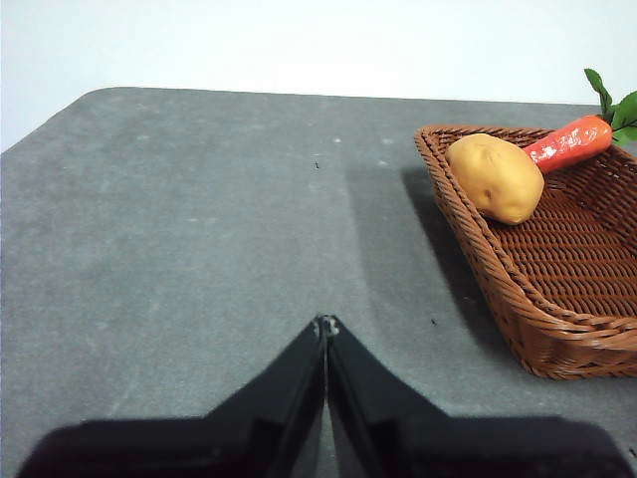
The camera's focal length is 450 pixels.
Operator: Please identify which of the basket near (567, 300) and the surface at (378, 62) is nearest the camera.
a: the surface at (378, 62)
b: the basket near (567, 300)
Robot: b
Operator: Report the depth value at the surface at (473, 284).
a: 653 mm
b: 176 mm
c: 339 mm
Robot: c
Operator: which is nearer, the surface at (617, 297) or the surface at (425, 232)
a: the surface at (425, 232)
b: the surface at (617, 297)
Robot: b
Operator: Camera-to-surface at (614, 433) range?
a: 135 mm
b: 241 mm
Robot: b
Operator: The surface at (391, 55) vs the surface at (571, 143), which is nearer the lens?
a: the surface at (571, 143)
b: the surface at (391, 55)
Robot: a
